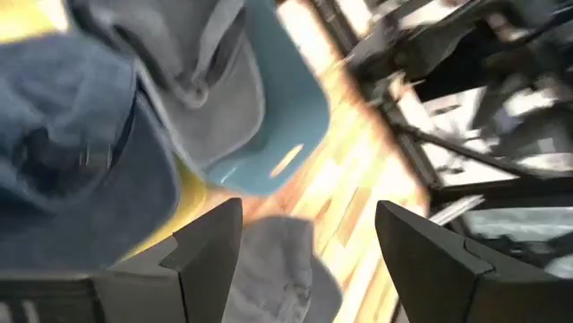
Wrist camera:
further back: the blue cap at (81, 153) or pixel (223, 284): the blue cap at (81, 153)
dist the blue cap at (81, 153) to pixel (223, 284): 211 mm
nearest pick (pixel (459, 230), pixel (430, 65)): pixel (430, 65)
